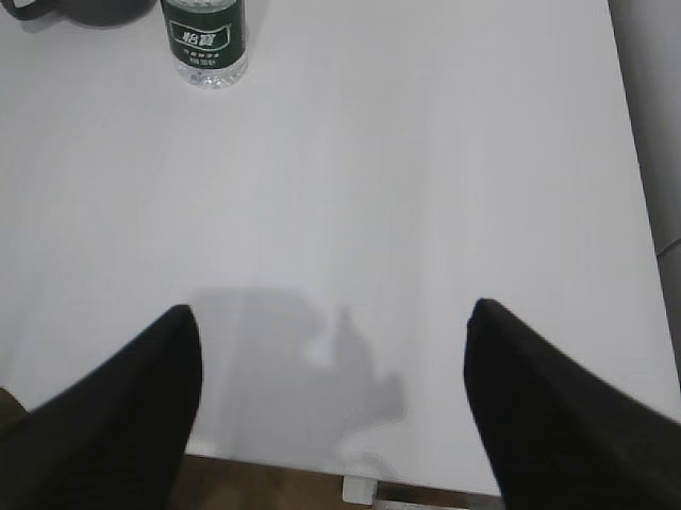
From the viewpoint of this photo, point (338, 255) is 33.8 centimeters away.
Between point (50, 236) and point (57, 96), the distance is 11.5 centimeters.
A straight line from point (331, 209) to point (631, 469) would be 29.8 centimeters long.
Point (631, 469) appears at a camera distance of 6.2 centimeters.
Between point (57, 96) and point (209, 372), the object deeper in the scene is point (57, 96).
Measured from the camera, point (443, 367) is 30.9 centimeters away.
The distance between the lens and point (331, 209) is 35.4 centimeters.
The distance between the camera and point (50, 236) comes out to 32.6 centimeters.
